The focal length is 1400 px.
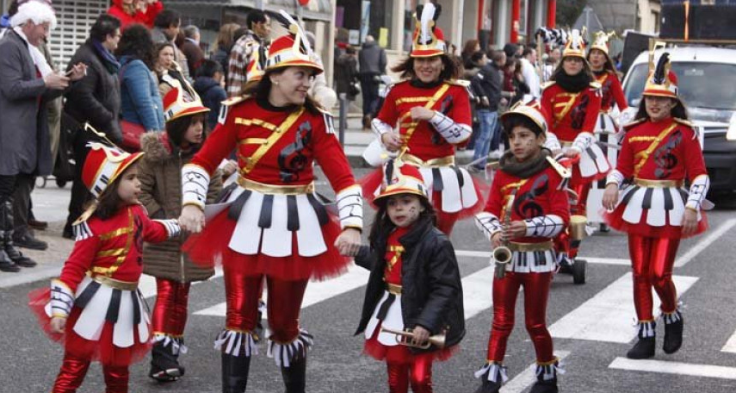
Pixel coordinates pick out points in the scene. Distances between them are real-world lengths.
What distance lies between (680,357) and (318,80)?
27.8ft

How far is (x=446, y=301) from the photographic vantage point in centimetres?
616

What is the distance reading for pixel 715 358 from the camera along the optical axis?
8705mm

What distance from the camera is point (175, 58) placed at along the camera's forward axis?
1299 cm

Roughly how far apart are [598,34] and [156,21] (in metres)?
4.61

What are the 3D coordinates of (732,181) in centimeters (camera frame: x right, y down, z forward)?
(469, -19, 1800)

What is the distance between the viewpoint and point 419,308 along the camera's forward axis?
6210 millimetres

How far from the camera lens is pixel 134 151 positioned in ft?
40.1

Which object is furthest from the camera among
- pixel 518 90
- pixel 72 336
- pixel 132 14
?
pixel 518 90

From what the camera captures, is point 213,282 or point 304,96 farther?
point 213,282

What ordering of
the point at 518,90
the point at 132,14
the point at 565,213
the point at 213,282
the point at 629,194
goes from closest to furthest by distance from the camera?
the point at 565,213 → the point at 629,194 → the point at 213,282 → the point at 132,14 → the point at 518,90

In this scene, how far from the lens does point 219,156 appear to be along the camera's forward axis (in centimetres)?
677

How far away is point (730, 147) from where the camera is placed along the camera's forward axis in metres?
18.2

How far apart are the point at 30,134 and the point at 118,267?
17.2ft

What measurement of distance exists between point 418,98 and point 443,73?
0.83ft

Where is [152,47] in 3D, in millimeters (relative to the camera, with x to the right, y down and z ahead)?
(-1873, -1292, 12148)

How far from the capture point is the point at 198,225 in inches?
256

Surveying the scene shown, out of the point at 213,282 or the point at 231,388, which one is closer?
the point at 231,388

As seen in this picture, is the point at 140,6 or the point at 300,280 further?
the point at 140,6

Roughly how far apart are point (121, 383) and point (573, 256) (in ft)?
19.5

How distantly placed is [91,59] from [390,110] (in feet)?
11.4

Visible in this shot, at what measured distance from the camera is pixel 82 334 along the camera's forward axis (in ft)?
20.0

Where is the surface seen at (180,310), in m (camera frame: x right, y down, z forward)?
(-1.05, 0.64, 7.77)
